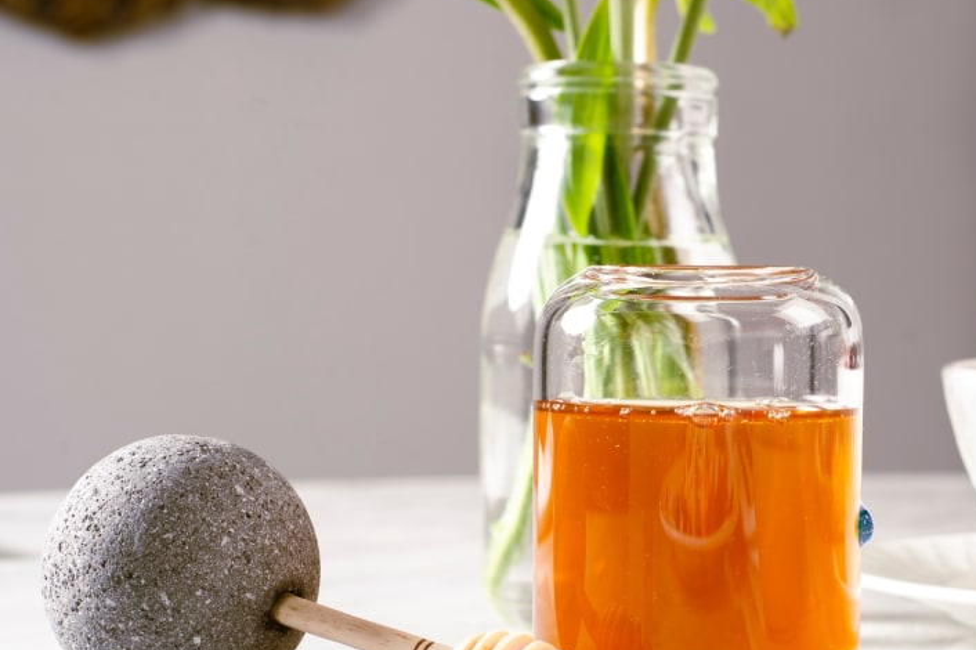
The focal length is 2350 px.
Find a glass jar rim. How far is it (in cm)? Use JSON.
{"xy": [698, 280], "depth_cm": 60.4}
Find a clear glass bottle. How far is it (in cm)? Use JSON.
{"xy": [571, 224], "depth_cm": 70.1}
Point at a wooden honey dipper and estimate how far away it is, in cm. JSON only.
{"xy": [246, 596], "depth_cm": 59.6}
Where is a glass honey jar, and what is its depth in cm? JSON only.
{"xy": [700, 490], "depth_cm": 58.5}
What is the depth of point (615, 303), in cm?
61.6
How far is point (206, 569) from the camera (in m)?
0.587
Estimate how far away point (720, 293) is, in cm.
60.7
